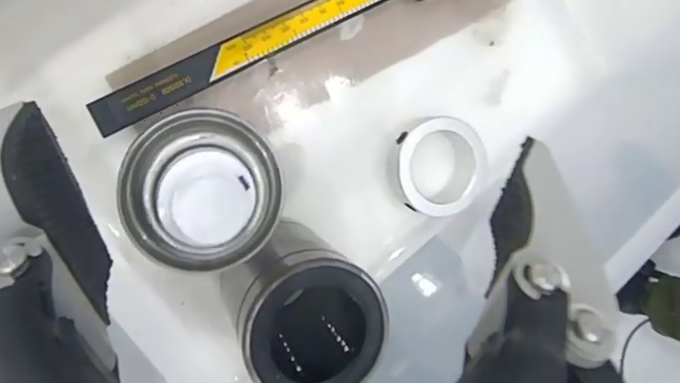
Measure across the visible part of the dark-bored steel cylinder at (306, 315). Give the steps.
Actual span ≈ 4.7 cm
Edges: (248, 368), (358, 268)
Span in the image = √((358 − 248)² + (368 − 268)²) = 149 px
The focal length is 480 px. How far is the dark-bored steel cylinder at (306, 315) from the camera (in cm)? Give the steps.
Depth = focal length × actual span / span in the image = 480 × 4.7 / 149 = 15.1 cm
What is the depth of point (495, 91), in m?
0.26
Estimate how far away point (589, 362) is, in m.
0.08
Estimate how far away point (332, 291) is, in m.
0.16
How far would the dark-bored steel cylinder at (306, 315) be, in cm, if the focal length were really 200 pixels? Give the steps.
Depth = focal length × actual span / span in the image = 200 × 4.7 / 149 = 6.3 cm
